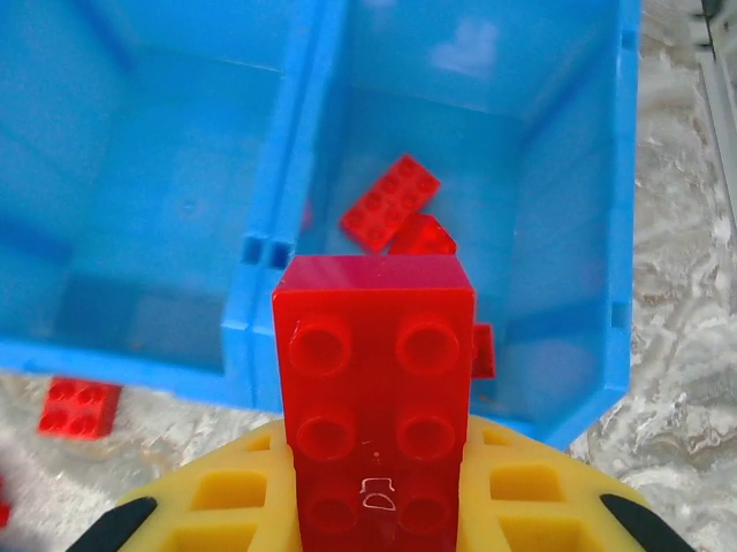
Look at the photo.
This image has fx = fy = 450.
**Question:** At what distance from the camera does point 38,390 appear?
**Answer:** 0.264 m

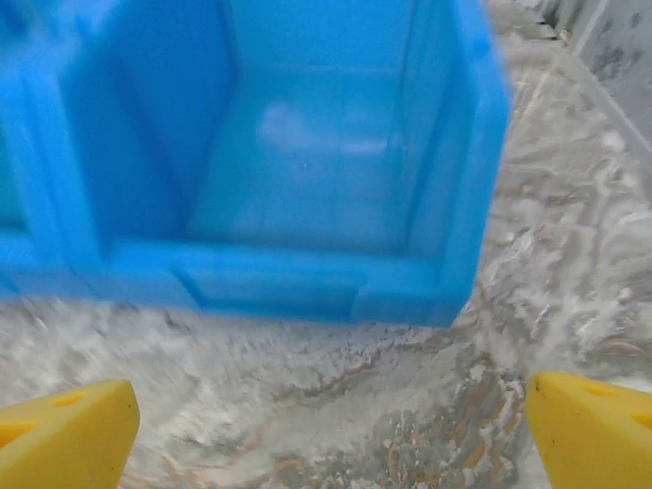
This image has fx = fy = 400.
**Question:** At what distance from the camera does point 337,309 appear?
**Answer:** 0.162 m

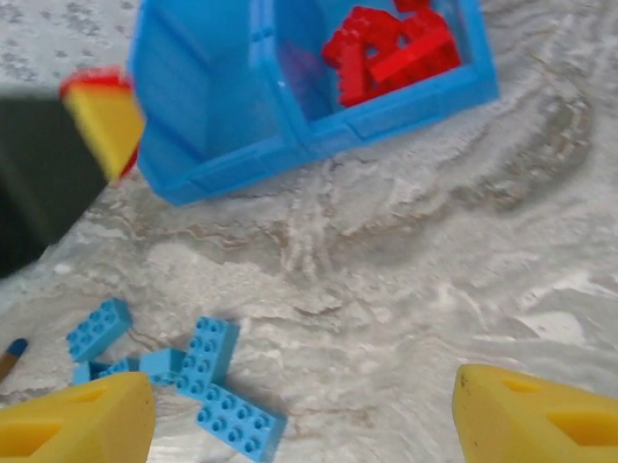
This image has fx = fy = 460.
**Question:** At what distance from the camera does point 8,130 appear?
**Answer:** 0.152 m

